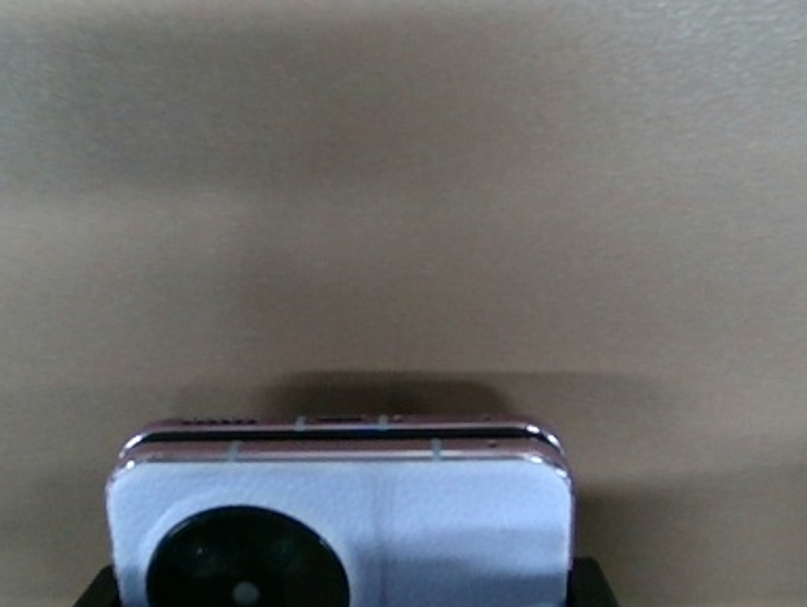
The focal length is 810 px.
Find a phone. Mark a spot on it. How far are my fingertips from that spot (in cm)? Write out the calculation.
Where the fingertips would meet: pixel (351, 585), depth ≈ 16.4 cm
Phone: pixel (341, 580), depth ≈ 12.4 cm
Forward = object depth - fingertip depth = 12.4 - 16.4 = -4.0 cm
Right of the fingertips ≈ 0.1 cm
Down from the fingertips ≈ -1.5 cm
Straight-line distance = √(forward² + right² + down²) = √((-4.0)² + 0.1² + (-1.5)²) = 4.3 cm
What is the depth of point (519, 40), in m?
0.131
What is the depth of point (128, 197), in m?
0.143
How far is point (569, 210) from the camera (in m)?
0.138
